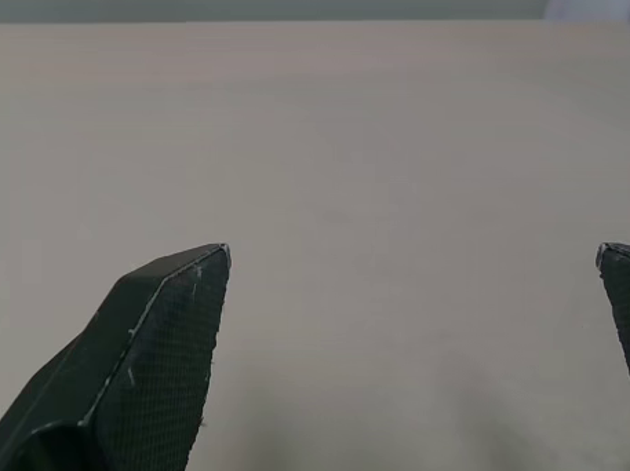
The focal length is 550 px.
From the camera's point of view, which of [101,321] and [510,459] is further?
[510,459]

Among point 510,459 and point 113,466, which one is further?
point 510,459

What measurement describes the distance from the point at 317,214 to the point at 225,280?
0.584 ft

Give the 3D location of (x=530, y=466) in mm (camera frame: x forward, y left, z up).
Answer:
(165, -67, -72)

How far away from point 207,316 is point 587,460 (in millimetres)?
142

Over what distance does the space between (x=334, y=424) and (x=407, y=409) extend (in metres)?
0.027

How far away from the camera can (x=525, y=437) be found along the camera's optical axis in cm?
17.4

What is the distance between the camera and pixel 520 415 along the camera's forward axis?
7.11 inches

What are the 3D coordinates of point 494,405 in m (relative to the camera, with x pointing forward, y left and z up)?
(0.184, -0.062, -0.059)

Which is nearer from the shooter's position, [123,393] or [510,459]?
[123,393]

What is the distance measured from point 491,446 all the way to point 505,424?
0.011 metres

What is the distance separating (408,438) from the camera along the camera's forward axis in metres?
0.170

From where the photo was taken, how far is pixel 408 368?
19.4 cm

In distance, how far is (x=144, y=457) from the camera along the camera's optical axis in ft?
0.221

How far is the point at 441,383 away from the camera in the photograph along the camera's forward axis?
0.190 m

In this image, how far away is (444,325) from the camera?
0.214 metres

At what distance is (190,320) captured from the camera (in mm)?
84

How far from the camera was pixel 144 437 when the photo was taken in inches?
2.66

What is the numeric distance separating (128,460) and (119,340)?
0.045ft

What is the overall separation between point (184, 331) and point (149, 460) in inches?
0.72

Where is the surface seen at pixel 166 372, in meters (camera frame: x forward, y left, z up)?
(0.074, 0.019, -0.018)
